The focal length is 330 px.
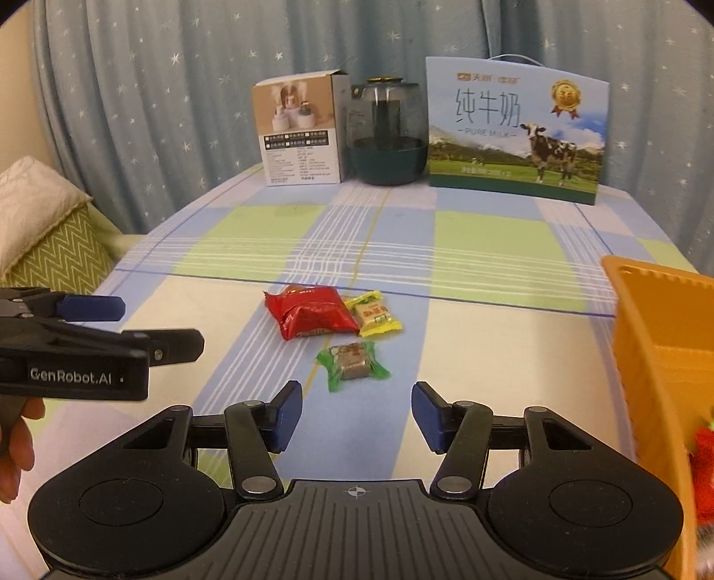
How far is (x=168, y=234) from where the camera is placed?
0.439 metres

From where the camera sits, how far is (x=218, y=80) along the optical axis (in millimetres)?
628

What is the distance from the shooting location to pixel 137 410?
0.691 feet

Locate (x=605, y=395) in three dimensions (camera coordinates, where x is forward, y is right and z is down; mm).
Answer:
(183, 176, 62)

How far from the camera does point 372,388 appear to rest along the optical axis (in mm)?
217

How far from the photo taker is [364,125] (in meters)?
0.440

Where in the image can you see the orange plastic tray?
[646, 321]

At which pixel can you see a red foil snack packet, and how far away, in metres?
(312,312), 0.242 metres

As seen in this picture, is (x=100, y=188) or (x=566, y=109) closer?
(x=566, y=109)

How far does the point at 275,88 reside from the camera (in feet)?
1.393

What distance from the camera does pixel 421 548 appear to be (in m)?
0.041

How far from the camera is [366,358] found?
21.9cm

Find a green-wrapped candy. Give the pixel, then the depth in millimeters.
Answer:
(353,364), 218 millimeters

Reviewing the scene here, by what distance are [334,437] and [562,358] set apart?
6.85 inches

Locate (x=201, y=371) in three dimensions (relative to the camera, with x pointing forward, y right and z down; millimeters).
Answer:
(239, -122, 49)

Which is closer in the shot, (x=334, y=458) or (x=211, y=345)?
(x=334, y=458)

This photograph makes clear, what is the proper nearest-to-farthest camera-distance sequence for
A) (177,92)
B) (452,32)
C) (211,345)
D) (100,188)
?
(211,345)
(452,32)
(177,92)
(100,188)

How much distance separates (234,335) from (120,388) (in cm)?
16.3

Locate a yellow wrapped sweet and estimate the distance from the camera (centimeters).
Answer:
(373,313), 25.7 centimeters

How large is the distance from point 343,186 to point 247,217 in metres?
0.157

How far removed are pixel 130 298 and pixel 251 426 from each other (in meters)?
0.344
